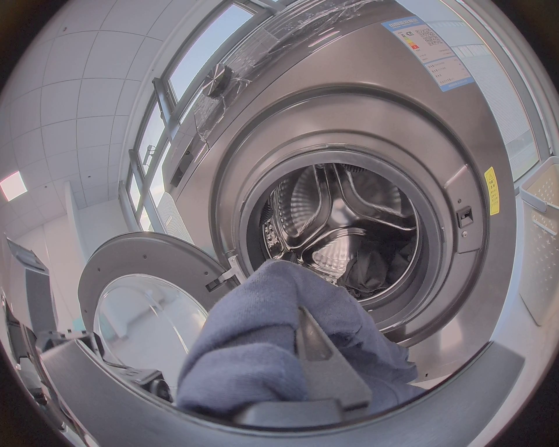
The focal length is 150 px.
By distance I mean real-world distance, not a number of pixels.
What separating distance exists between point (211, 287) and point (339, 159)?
304mm

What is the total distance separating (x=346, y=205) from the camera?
43.1 centimetres

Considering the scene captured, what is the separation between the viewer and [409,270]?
209 mm

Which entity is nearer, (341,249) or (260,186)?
(260,186)

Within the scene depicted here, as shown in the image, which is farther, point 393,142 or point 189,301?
point 189,301

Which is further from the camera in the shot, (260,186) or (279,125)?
(260,186)

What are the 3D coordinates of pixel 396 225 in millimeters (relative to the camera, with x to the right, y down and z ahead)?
(345, 7, 384)

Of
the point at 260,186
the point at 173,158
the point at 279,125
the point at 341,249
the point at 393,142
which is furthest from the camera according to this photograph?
the point at 341,249

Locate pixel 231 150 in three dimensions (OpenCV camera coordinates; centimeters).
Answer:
(-7.6, -11.2, 21.4)

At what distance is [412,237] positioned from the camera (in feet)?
1.122

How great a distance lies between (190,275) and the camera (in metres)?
0.257

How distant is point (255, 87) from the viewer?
0.520 feet

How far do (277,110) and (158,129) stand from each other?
2174 millimetres

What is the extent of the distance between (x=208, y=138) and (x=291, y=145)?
0.148 metres

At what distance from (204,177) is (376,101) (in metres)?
0.288

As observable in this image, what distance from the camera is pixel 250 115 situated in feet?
0.586

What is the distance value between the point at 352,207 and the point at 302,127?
33.0 cm

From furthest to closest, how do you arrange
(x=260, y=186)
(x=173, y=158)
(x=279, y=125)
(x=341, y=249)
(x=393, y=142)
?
(x=341, y=249) > (x=173, y=158) > (x=260, y=186) > (x=279, y=125) > (x=393, y=142)

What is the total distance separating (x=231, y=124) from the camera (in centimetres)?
19.4

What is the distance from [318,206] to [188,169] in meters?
0.381

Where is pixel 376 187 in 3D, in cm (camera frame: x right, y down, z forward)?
(27.8, -10.2, 39.0)

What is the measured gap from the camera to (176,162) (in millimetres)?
276

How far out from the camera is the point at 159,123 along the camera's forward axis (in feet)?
4.316
